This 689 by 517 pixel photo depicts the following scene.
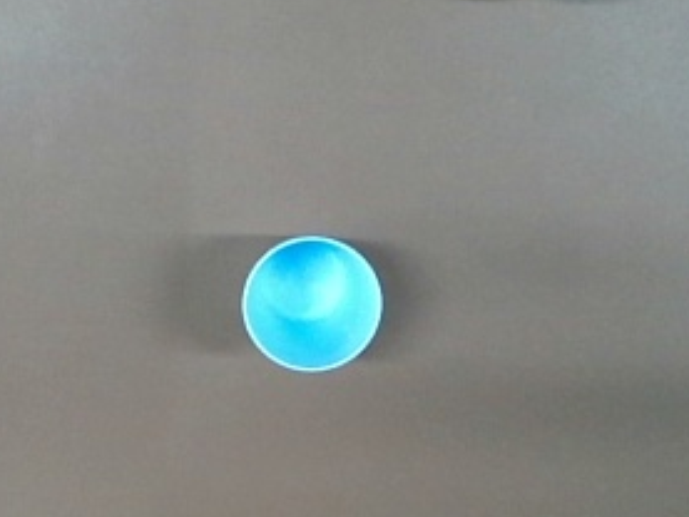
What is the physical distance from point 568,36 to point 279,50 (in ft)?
0.571

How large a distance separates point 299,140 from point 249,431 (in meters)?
0.194

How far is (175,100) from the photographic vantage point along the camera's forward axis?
23.63 inches

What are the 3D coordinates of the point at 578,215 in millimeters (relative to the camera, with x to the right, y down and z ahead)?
(142, -27, 637)

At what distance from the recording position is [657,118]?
63.2cm

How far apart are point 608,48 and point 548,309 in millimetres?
164

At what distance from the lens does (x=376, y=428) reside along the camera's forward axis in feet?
2.122

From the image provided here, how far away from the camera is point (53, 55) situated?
588 millimetres

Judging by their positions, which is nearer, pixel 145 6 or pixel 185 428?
pixel 145 6

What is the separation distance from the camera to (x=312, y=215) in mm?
621

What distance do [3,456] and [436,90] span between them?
0.371m

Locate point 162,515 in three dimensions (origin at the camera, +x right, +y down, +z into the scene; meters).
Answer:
(-0.124, 0.176, 0.642)

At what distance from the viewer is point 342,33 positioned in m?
0.605

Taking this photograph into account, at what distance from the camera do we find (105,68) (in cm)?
59.3

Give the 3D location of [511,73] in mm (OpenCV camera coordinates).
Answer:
(99, -113, 619)

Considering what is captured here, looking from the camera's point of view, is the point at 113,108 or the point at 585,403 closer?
the point at 113,108

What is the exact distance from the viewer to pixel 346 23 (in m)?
0.604

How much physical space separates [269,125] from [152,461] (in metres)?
0.236

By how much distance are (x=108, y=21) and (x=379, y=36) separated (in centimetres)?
16.7

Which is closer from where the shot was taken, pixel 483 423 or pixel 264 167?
pixel 264 167

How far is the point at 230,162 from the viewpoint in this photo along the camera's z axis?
610mm
